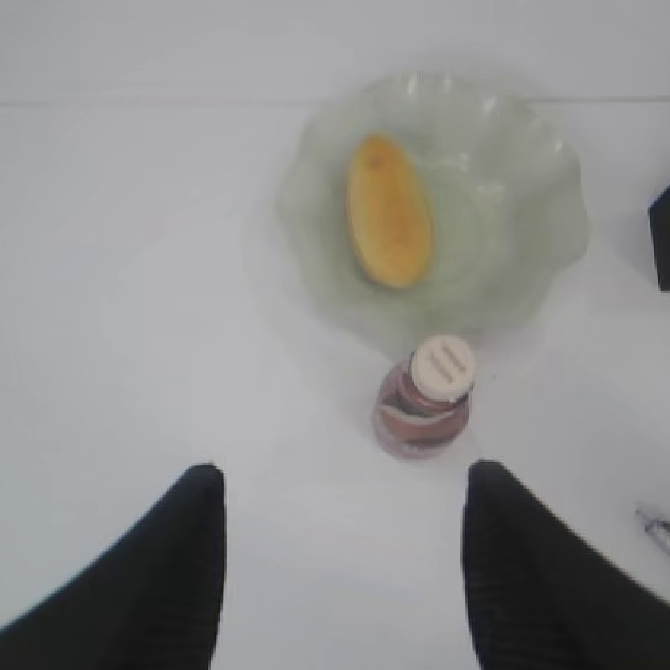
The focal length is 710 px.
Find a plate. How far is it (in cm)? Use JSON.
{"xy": [494, 166], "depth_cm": 55.8}
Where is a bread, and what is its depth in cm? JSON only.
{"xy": [386, 207], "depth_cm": 49.3}
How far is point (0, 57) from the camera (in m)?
0.616
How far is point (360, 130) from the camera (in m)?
0.541
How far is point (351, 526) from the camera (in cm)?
48.6
